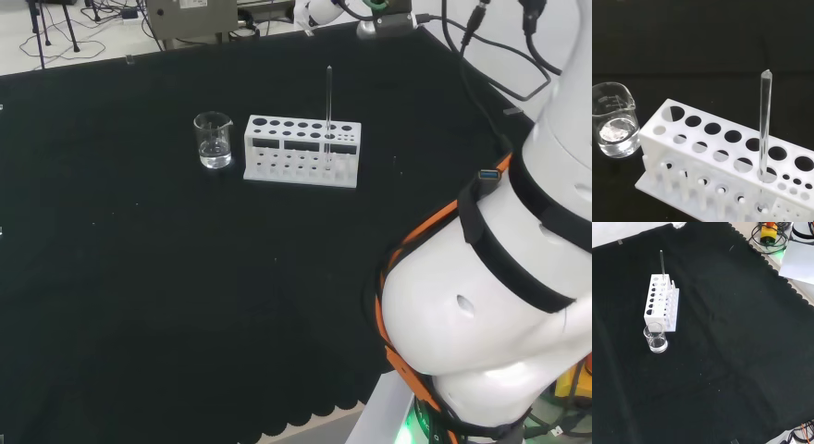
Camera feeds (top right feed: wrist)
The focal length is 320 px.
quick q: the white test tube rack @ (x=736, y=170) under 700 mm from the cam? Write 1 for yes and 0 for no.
1

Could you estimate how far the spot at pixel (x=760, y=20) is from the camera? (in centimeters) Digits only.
72.0

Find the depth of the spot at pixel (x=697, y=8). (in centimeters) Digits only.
77.3

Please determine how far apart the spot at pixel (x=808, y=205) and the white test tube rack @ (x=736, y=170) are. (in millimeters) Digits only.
80

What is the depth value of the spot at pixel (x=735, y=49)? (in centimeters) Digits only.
65.2

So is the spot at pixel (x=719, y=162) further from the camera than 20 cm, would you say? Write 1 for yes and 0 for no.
1

